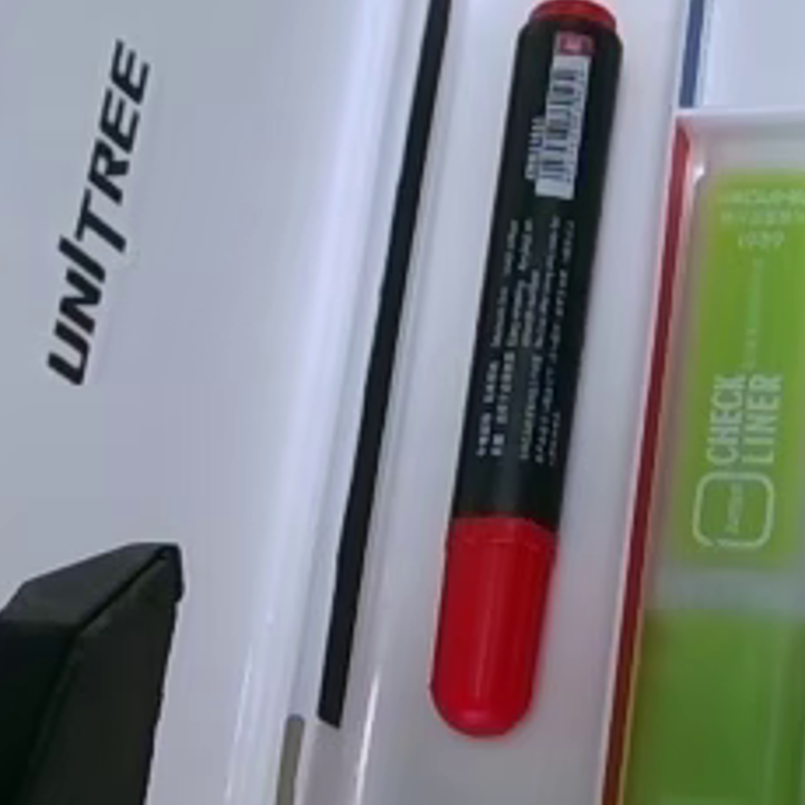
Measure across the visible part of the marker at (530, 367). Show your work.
Real span ~ 1.6 cm
Opposite edges: (474, 360), (575, 373)
Span in pixels = sqrt((575 - 474)**2 + (373 - 360)**2) = 102 px
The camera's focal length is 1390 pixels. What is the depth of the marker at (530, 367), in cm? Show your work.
Distance = focal length * real span / span in pixels = 1390 * 1.6 / 102 = 21.8 cm
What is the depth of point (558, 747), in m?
0.21
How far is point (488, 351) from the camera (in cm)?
22.2
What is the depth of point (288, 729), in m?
0.23
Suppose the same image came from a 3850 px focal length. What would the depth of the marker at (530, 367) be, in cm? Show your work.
Distance = focal length * real span / span in pixels = 3850 * 1.6 / 102 = 60.4 cm
